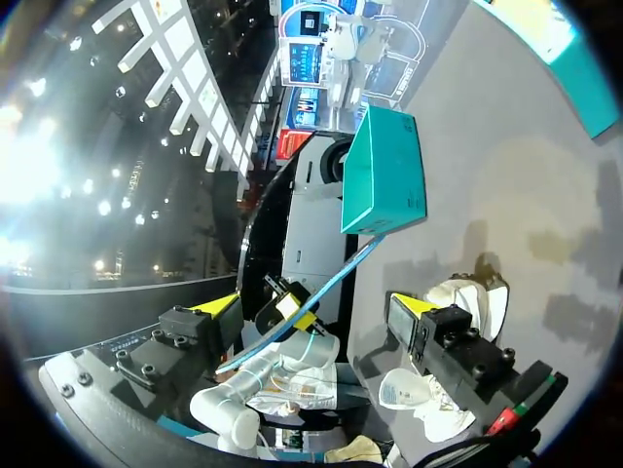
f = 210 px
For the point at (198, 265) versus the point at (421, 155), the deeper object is the point at (198, 265).
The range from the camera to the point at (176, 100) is 326.9 cm.
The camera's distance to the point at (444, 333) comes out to 6.1 cm.
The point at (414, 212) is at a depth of 43.4 cm.
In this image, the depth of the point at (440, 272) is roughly 35.5 cm.
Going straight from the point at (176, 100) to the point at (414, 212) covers 523.3 cm.
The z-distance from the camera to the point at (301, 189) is 280.1 cm.
